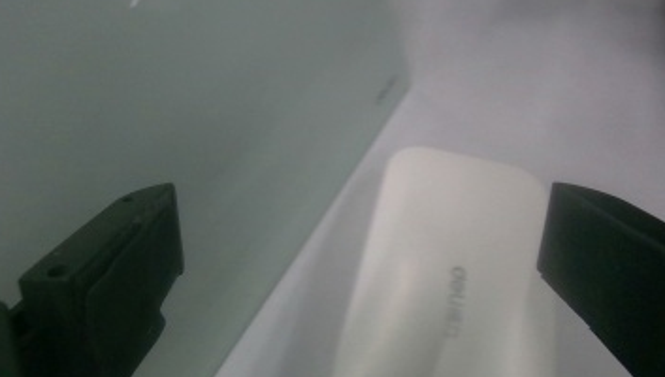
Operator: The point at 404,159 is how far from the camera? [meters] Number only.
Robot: 0.198
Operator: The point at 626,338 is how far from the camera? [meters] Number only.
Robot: 0.072
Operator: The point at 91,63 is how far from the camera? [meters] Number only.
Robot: 0.092
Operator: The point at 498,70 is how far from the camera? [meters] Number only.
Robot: 0.234
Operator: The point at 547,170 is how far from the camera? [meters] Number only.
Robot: 0.194
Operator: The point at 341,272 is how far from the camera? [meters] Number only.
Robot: 0.167
